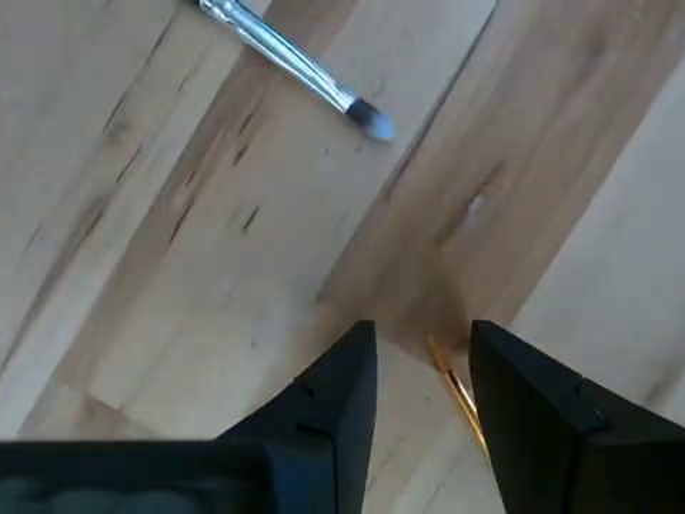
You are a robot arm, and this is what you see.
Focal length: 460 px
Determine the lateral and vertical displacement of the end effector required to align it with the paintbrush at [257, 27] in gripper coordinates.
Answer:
3.9 centimetres to the left, 6.7 centimetres up
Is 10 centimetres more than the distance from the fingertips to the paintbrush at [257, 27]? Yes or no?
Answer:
yes
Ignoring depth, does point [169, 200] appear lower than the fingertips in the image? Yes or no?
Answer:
no
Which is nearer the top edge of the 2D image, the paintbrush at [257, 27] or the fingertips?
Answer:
the paintbrush at [257, 27]
